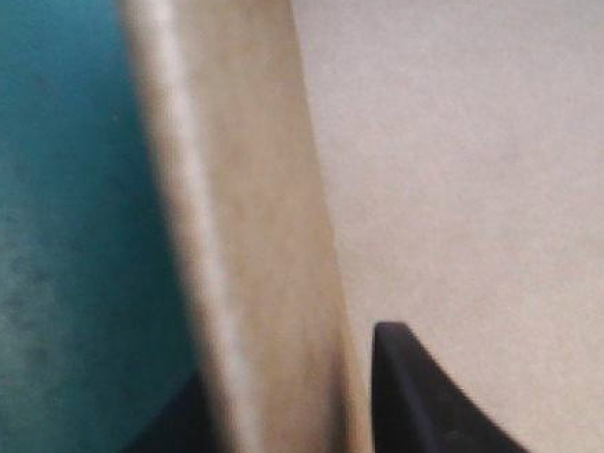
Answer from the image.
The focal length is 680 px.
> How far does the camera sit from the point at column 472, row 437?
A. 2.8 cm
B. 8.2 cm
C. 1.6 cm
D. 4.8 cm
B
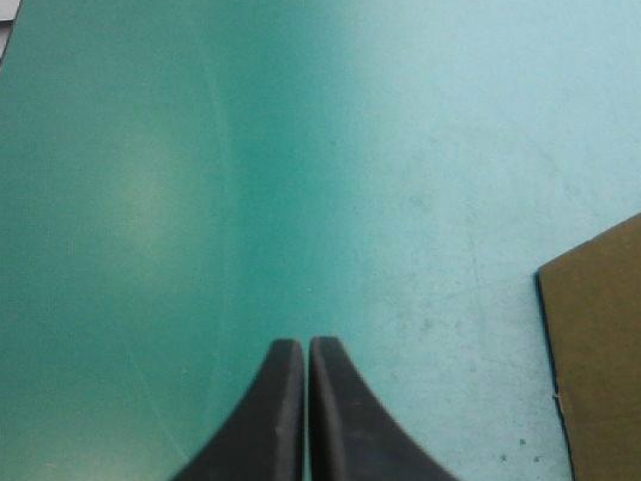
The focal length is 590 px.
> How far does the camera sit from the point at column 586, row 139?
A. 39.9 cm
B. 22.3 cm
A
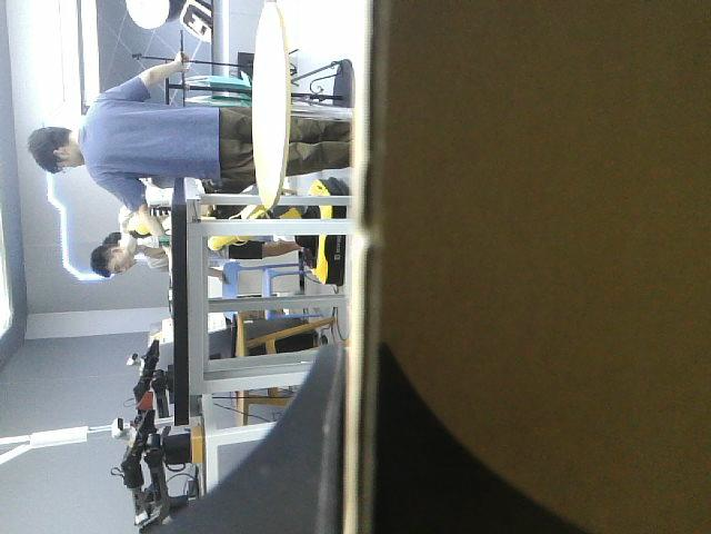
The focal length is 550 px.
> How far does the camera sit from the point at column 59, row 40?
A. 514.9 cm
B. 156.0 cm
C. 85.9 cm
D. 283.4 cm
A
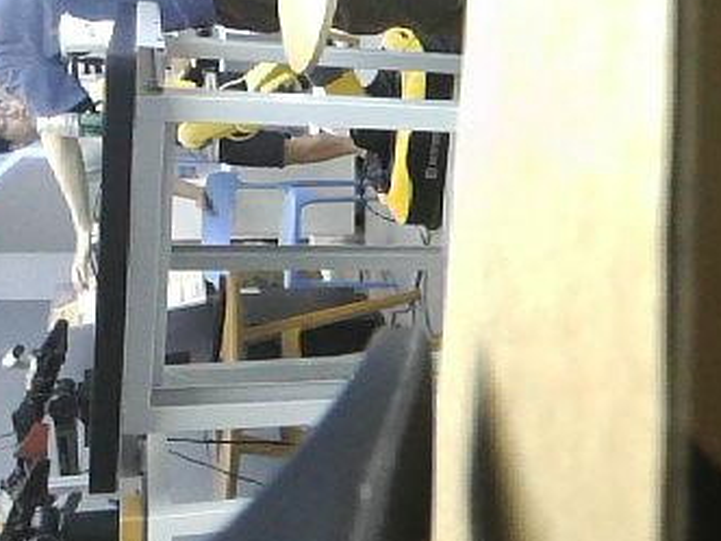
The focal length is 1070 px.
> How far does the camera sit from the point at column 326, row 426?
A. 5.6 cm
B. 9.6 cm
B
